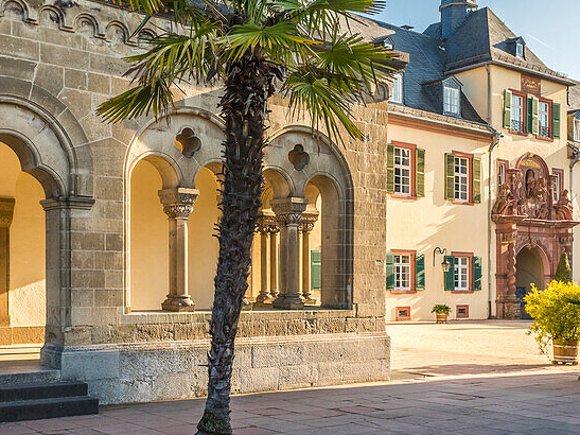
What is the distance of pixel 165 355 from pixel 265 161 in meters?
3.22

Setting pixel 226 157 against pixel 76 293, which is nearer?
pixel 226 157

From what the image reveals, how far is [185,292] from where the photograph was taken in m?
11.8

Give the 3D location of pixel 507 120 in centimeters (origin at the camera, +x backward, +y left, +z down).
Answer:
(-3203, -839, -374)

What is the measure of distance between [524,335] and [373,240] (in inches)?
468

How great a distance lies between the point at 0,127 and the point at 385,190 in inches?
235

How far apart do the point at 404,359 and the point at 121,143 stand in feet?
28.0

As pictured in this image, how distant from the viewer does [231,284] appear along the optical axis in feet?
17.6

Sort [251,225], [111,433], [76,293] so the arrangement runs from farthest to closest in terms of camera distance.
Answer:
1. [76,293]
2. [111,433]
3. [251,225]

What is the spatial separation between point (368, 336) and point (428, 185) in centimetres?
1671

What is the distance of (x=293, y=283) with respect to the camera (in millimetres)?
12925

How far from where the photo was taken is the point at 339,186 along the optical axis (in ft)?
43.5

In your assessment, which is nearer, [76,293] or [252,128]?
[252,128]

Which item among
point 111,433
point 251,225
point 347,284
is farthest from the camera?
point 347,284

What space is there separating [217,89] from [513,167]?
75.4 feet

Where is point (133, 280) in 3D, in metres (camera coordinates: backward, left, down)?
(-14.63, 2.65, 1.06)

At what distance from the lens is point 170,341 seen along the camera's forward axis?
11.2 metres

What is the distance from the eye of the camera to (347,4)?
5657 mm

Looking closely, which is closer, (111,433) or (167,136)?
(111,433)

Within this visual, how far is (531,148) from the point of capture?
33.2 m

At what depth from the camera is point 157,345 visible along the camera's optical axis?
11042 millimetres

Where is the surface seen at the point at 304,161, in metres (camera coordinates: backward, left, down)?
(-12.88, -0.23, -0.85)

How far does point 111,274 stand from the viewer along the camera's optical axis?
10766 mm
